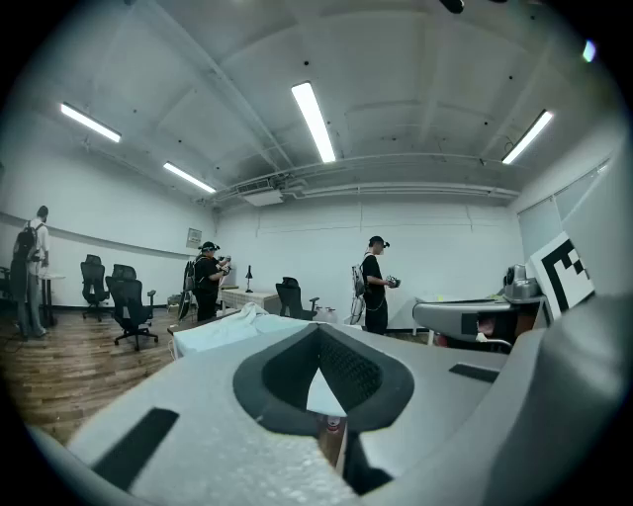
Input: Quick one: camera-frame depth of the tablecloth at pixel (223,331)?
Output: 3 feet
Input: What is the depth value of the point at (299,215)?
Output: 11 feet
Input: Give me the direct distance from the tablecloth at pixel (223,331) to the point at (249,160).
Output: 11 feet
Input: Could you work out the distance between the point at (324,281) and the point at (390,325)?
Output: 5 feet
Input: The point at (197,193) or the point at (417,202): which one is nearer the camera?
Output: The point at (417,202)
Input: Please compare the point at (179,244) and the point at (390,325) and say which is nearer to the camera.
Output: The point at (390,325)
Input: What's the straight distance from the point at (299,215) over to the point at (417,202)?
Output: 9 feet
